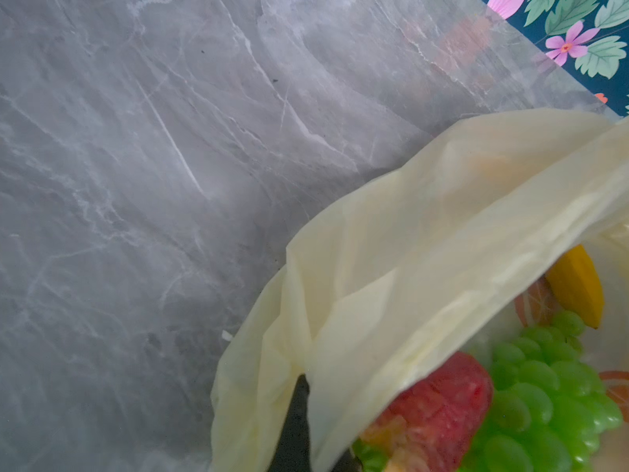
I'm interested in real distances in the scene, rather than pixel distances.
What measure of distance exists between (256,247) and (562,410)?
172 mm

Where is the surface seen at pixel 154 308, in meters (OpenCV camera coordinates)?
(-0.071, 0.030, 0.117)

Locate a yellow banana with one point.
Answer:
[578,286]

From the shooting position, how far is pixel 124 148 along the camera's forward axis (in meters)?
0.128

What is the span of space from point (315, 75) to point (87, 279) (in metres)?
0.174

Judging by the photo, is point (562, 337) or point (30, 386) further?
point (562, 337)

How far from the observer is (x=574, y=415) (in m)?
0.127

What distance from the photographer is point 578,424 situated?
0.124 m

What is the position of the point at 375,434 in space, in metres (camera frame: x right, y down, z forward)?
(0.023, 0.071, 0.100)

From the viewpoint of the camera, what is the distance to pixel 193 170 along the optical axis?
138 mm

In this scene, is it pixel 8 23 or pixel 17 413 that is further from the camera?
pixel 8 23

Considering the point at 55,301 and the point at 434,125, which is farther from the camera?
the point at 434,125

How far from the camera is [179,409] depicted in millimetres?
112

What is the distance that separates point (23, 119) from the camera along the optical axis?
115 millimetres

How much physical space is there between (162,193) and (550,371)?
22.5 centimetres

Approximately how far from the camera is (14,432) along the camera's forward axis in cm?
9.2

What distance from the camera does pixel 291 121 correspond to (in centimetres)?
17.0

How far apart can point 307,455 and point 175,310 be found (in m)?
0.087
